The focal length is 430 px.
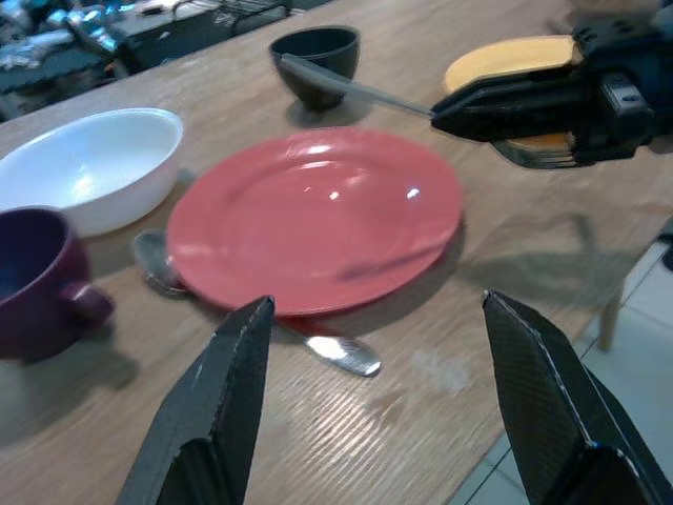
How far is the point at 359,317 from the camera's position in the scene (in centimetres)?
25.1

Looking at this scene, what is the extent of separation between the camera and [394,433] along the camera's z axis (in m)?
0.201

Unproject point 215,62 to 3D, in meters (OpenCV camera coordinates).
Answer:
(-0.187, -0.285, 0.646)

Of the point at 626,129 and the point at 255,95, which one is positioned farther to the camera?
the point at 255,95

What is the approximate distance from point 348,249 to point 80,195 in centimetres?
26.7

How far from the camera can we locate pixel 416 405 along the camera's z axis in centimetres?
21.0

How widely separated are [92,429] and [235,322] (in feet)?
0.611

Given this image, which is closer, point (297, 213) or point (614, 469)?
point (614, 469)

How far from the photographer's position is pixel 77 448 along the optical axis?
216 mm

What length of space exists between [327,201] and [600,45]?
0.196 meters

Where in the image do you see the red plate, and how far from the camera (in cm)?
[317, 216], 32.0 cm

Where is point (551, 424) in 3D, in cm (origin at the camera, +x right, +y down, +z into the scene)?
(3.7, 3.0, 7.3)

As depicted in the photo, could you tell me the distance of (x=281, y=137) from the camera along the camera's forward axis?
43.3 centimetres

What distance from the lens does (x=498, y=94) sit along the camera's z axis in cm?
22.3

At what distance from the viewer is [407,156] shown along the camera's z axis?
347mm

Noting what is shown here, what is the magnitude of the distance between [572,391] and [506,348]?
0.079 ft

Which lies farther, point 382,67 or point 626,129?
point 382,67

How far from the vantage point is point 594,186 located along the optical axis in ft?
1.032
